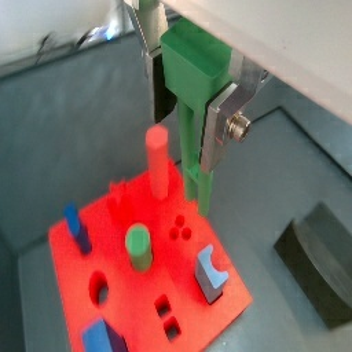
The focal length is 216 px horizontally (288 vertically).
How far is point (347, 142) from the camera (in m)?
0.46
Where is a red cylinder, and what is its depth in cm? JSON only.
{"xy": [158, 160], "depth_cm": 31.1}
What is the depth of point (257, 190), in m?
0.44
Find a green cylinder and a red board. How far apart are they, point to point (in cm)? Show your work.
Green cylinder: pixel (139, 248), depth ≈ 28.1 cm
Red board: pixel (139, 296), depth ≈ 30.1 cm
Gap across the image ≈ 5.6 cm
Depth gap = 30.1 - 28.1 = 2.0 cm
Distance = √(gap across the image² + depth gap²) = √(5.6² + 2.0²) = 5.9 cm
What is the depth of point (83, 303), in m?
0.30
